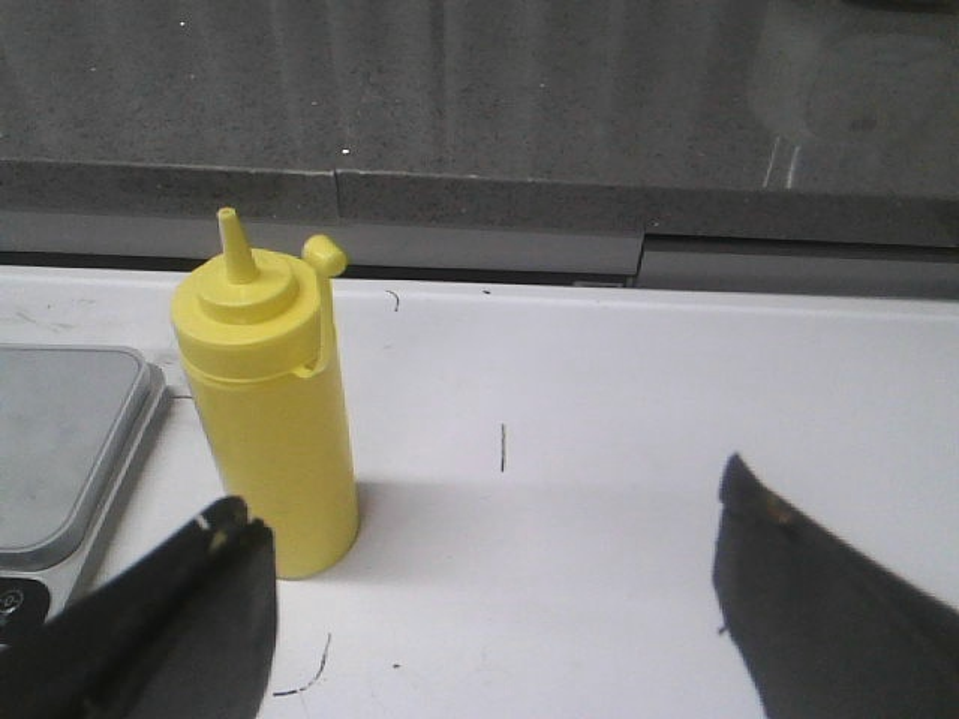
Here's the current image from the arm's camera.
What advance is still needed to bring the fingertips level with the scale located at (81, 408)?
275 mm or so.
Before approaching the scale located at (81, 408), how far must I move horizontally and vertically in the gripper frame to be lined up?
You'd move 224 mm left and 109 mm down.
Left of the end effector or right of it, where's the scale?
It's left for the scale.
